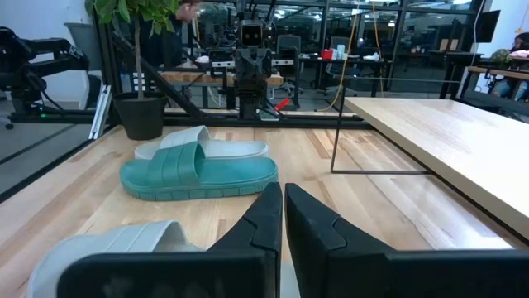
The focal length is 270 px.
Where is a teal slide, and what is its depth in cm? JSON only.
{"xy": [178, 176], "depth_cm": 41.0}
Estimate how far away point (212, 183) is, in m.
0.425
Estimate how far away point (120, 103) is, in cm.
60.8
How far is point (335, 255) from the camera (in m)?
0.056
